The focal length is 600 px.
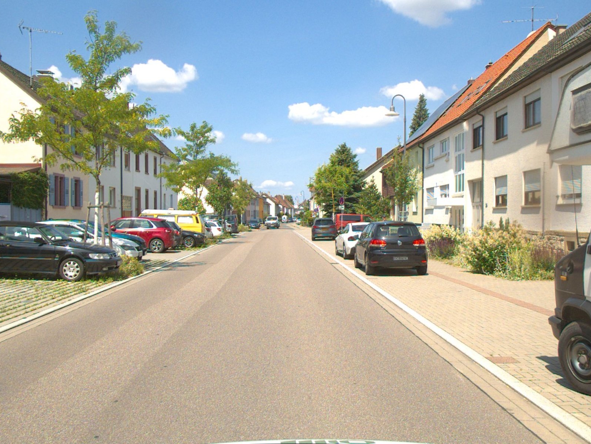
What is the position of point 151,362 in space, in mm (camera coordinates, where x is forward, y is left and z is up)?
(6520, 1567, -1455)

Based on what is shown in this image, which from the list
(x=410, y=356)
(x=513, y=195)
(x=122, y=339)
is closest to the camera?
(x=410, y=356)

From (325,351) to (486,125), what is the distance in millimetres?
24407

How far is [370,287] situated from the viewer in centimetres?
1386

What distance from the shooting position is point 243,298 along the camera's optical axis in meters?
11.7

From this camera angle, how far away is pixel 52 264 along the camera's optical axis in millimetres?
15028

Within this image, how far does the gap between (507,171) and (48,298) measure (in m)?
20.4

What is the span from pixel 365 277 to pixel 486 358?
942 cm

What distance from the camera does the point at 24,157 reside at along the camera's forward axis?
30475 mm

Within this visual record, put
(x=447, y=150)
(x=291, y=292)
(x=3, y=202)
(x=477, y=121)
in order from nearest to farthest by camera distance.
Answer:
(x=291, y=292) → (x=3, y=202) → (x=477, y=121) → (x=447, y=150)

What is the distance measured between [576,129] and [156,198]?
2126 inches

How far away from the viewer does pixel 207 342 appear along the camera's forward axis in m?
7.49

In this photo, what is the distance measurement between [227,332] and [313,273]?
31.9 ft

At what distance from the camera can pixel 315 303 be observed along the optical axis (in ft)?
36.7

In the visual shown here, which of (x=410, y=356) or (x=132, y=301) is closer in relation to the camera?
(x=410, y=356)

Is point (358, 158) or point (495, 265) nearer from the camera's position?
point (495, 265)

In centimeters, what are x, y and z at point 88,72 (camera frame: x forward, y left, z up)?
(1725, 598, 412)

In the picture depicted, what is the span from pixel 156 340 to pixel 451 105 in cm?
3826

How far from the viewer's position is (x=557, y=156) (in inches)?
214

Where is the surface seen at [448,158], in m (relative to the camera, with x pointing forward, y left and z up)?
(35.71, -9.19, 3.60)

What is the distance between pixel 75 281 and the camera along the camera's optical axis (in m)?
14.9

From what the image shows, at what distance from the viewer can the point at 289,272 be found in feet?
58.1

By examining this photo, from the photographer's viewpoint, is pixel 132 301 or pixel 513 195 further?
pixel 513 195
